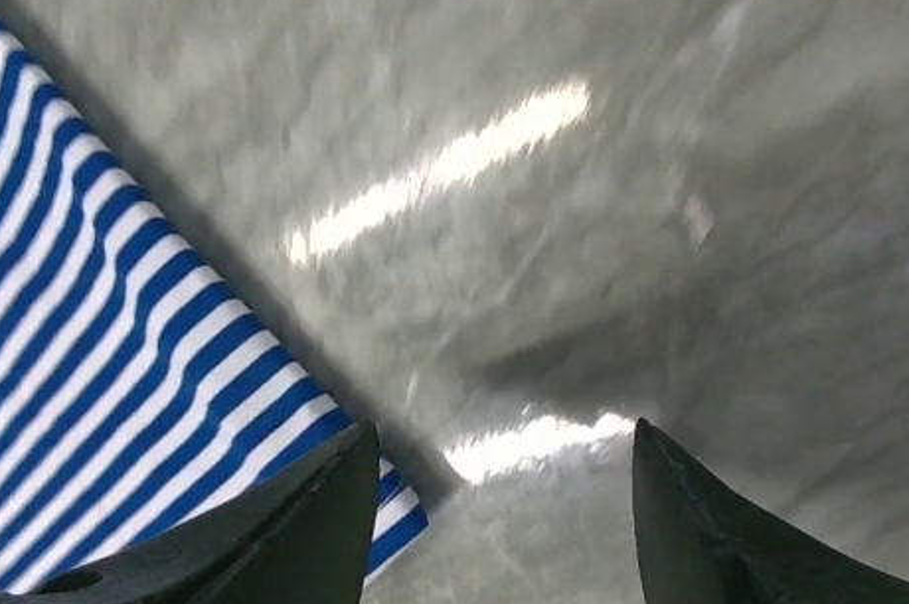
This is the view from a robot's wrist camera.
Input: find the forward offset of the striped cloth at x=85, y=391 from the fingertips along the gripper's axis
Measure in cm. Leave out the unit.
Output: 3.6
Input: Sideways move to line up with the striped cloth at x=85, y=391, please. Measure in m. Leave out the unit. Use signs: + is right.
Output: -0.109
